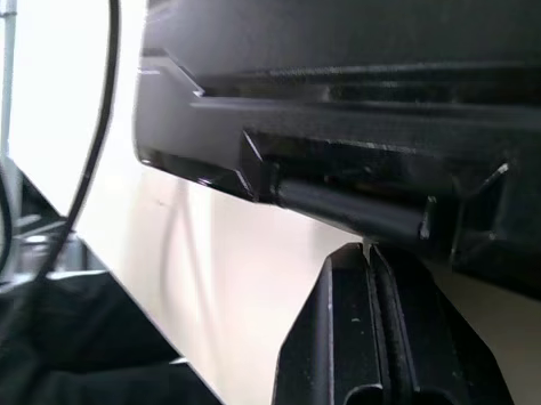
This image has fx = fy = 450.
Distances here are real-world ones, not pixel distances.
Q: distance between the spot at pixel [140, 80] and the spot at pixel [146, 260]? It's about 9.8 centimeters.
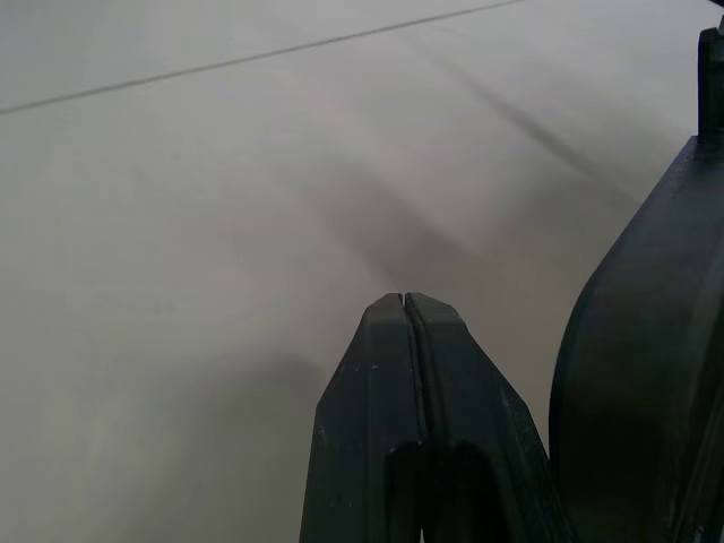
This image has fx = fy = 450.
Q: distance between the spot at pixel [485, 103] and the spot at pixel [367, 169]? It's about 10.1 centimeters.
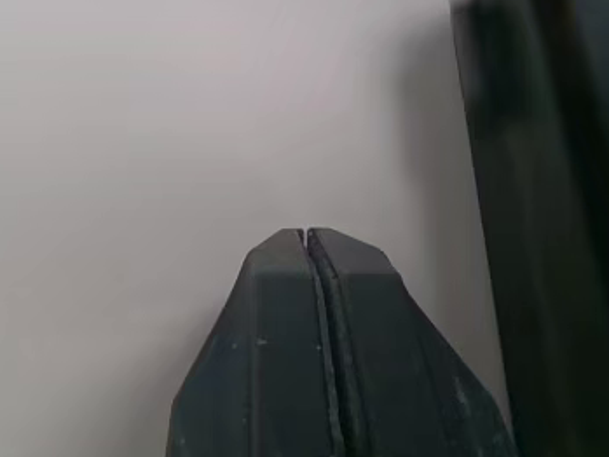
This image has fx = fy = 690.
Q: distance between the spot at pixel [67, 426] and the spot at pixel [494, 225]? It's about 7.3 centimeters.
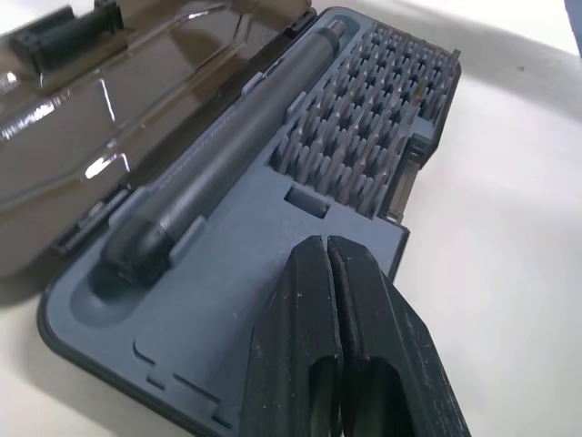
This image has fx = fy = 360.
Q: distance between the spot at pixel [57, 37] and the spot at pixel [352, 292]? It's about 16.5 centimeters.
